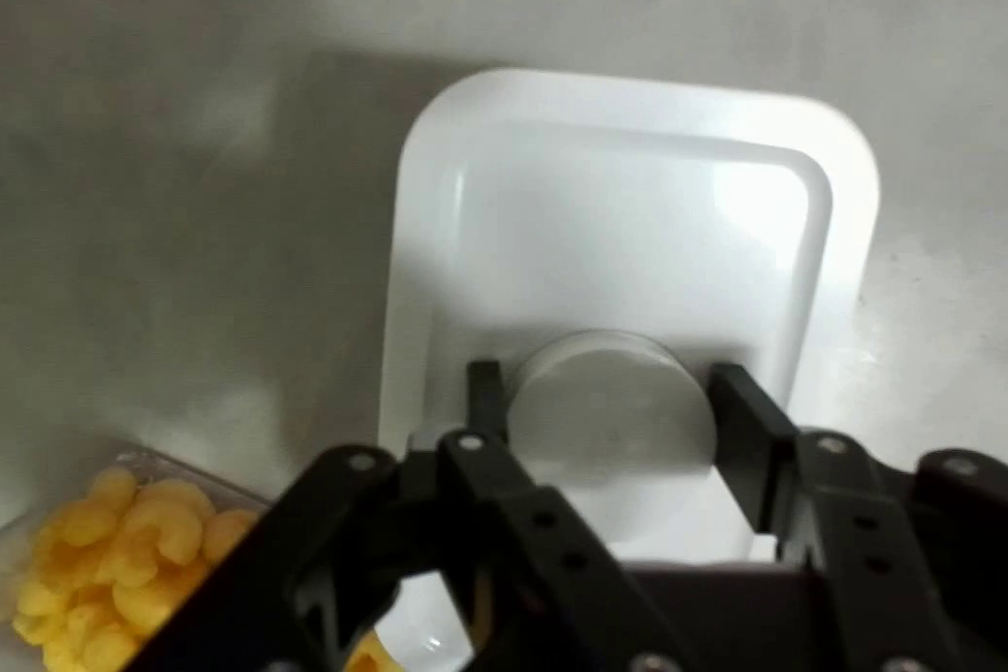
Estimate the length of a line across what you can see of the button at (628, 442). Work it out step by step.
Physical size: about 5.0 cm
Edge pixels: (538, 352), (689, 503)
Apparent size = sqrt((689 - 538)^2 + (503 - 352)^2) = 214 px
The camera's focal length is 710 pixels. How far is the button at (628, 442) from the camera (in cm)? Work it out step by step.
Distance = focal length * physical size / apparent size = 710 * 5.0 / 214 = 16.6 cm
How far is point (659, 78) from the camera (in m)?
0.265
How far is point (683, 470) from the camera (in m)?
0.163
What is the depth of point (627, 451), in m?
0.162
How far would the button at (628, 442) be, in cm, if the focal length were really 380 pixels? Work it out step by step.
Distance = focal length * physical size / apparent size = 380 * 5.0 / 214 = 8.9 cm
